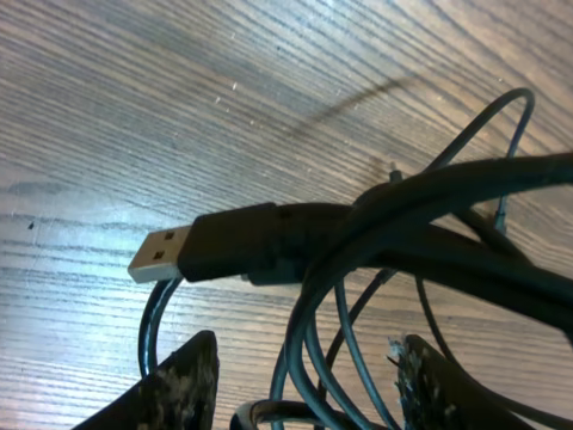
Work out which of the point at 204,179 and the point at 270,326 is closer to the camera. -> the point at 204,179
Let me know the depth of the point at 184,312. Report lengths in inches. Round it. -> 10 inches
From where the camera is, is the point at 196,321 the more distant one compared to the point at 418,111? Reply YES or NO. -> YES
Distance, the point at 184,312 to the point at 413,350 in inches? Round it. -> 8 inches
Work out how far the point at 170,110 is from the camera's viewpoint. Report lengths in inches. Round it. -> 8 inches
